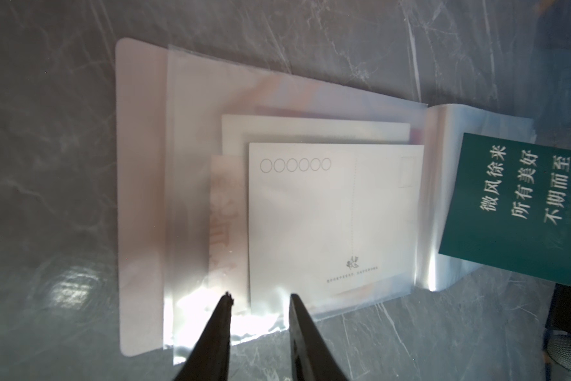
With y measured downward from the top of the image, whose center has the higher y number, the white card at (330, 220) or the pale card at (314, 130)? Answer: the white card
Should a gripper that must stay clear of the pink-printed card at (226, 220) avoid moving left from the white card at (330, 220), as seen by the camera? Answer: yes
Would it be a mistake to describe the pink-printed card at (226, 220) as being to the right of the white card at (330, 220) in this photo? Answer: yes
